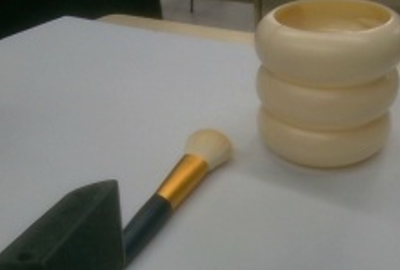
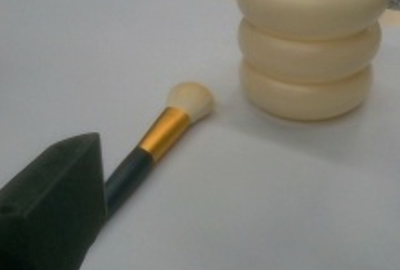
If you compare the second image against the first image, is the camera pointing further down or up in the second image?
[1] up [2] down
2
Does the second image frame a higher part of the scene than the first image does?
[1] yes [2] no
2
